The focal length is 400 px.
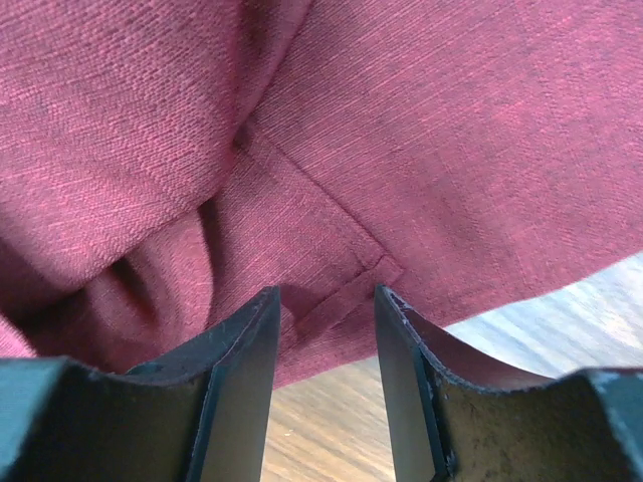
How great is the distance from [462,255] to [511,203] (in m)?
0.024

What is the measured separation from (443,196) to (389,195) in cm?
1.8

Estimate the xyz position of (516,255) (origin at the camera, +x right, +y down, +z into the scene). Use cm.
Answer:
(6.6, 0.3, 13.8)

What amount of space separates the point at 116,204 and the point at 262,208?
47mm

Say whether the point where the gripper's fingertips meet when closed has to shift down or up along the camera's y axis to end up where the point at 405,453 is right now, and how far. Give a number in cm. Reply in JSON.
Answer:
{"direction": "down", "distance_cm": 3.1}

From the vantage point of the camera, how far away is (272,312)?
131mm

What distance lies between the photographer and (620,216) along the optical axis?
127 mm

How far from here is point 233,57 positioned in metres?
0.100

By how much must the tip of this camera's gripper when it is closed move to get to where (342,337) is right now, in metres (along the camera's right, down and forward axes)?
(0.006, 0.019, 0.011)

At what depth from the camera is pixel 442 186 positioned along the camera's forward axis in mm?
130

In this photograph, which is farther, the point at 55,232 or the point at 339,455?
the point at 339,455

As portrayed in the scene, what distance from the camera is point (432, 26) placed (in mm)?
114

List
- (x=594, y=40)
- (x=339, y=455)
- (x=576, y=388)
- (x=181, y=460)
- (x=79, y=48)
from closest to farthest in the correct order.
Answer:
(x=576, y=388) < (x=181, y=460) < (x=79, y=48) < (x=594, y=40) < (x=339, y=455)

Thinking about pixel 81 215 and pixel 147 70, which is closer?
pixel 147 70

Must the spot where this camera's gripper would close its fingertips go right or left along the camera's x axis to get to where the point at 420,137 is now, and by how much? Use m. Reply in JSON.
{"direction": "right", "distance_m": 0.030}

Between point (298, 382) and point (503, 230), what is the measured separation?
0.109 metres

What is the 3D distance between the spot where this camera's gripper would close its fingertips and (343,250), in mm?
19

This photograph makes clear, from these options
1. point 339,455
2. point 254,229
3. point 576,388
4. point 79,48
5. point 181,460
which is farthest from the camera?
point 339,455

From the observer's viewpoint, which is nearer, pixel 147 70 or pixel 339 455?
pixel 147 70

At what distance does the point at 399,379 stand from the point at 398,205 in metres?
0.060

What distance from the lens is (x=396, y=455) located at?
106 mm

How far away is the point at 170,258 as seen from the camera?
145 millimetres

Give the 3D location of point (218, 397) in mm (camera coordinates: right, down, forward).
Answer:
(-20, 27, 70)

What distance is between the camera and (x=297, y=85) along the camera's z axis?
124 millimetres

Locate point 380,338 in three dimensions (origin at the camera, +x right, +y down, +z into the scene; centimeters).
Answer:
(1.7, 3.2, 13.6)

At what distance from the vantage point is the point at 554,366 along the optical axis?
0.501 feet

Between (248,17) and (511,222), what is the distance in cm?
10.4
